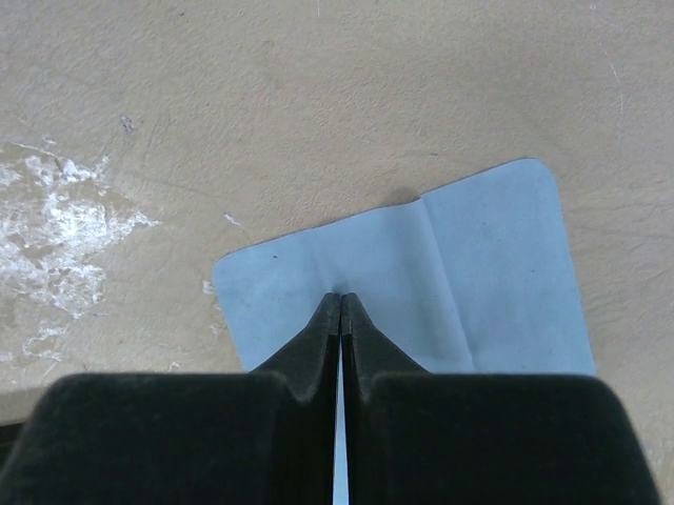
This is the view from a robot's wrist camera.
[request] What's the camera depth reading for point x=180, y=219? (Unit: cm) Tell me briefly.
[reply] About 14.0 centimeters.
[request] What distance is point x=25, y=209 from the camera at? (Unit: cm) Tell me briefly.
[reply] Maybe 13.2 centimeters.
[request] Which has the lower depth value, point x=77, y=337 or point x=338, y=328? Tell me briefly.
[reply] Looks like point x=338, y=328.
